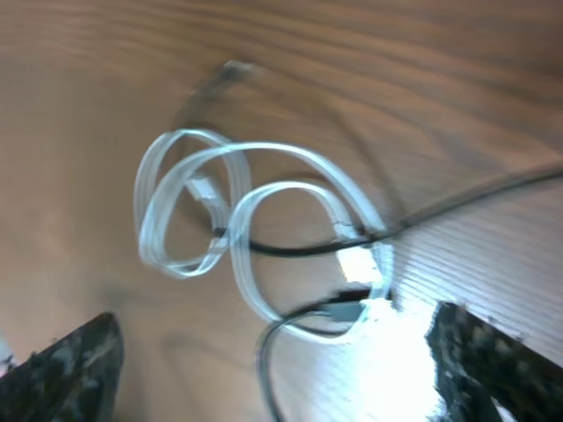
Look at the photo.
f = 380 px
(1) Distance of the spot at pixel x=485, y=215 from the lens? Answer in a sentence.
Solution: It's 18.3 centimetres away.
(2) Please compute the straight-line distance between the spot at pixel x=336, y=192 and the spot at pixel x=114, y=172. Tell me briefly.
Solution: roughly 23.5 centimetres
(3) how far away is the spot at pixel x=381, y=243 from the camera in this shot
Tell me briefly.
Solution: About 21.3 centimetres.
